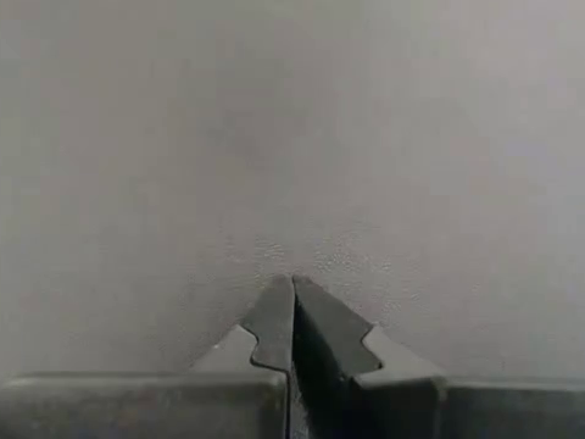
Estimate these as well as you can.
camera to the spot at column 173, row 142 distance pls
Roughly is fine. about 12 centimeters
camera to the spot at column 90, row 277 distance pls
Roughly is fine. about 11 centimeters
Would you say the spot at column 517, row 40 is behind the spot at column 284, row 282, depth-wise, from the camera's view? yep
distance the spot at column 173, row 142 and the spot at column 1, row 82
Roughly is fine. about 6 centimeters
Is the spot at column 311, row 346 farther from the camera than the spot at column 1, row 82, or is it the other way around? the spot at column 1, row 82
